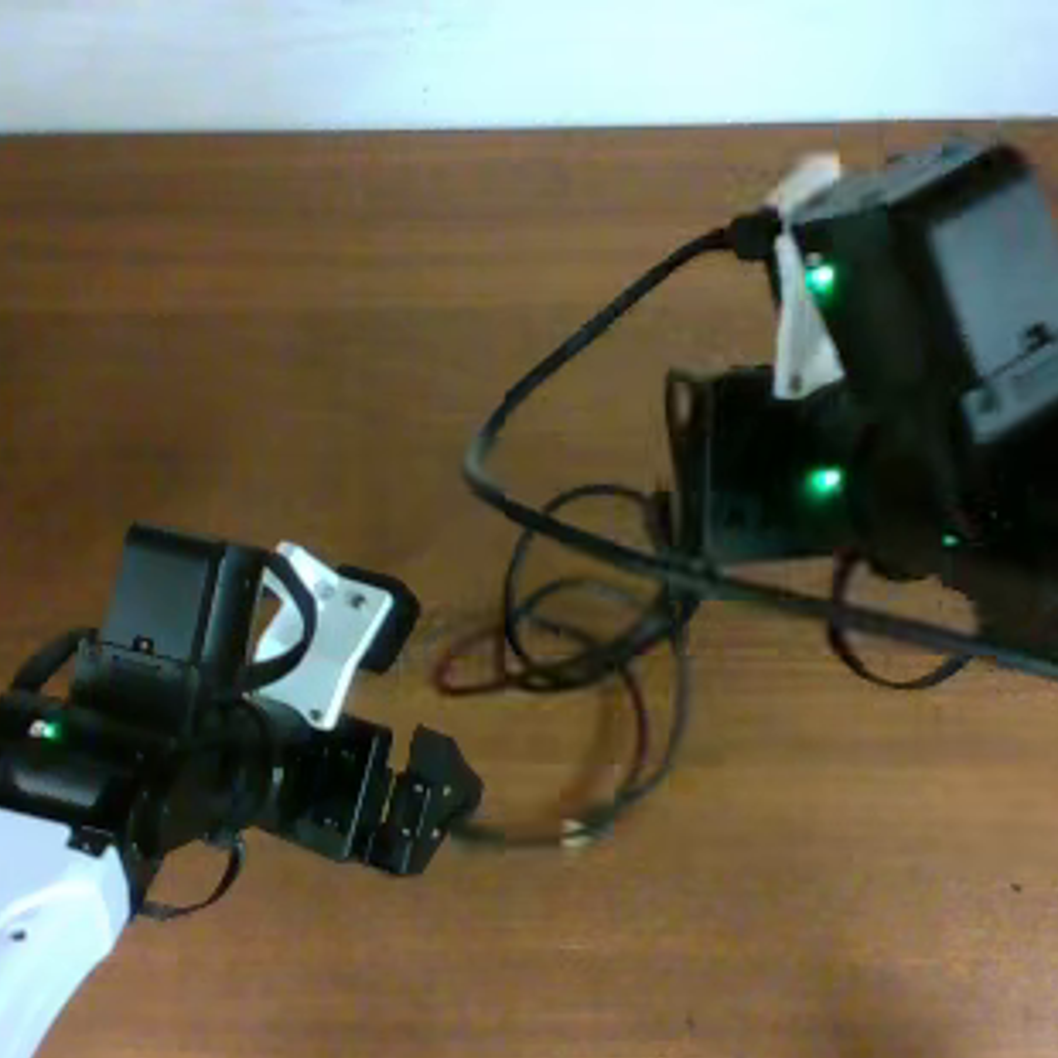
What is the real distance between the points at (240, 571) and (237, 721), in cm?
7.2
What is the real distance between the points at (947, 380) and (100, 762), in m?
0.314
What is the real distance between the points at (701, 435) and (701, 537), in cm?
3.4
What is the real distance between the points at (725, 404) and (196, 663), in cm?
23.0
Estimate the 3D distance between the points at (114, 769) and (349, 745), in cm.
16.6
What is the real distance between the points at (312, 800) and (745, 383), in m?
0.294
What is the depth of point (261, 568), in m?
0.644
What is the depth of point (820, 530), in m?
0.508
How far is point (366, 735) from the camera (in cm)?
69.5
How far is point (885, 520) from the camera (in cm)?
46.9
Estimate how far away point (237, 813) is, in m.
0.666
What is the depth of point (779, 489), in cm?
51.9
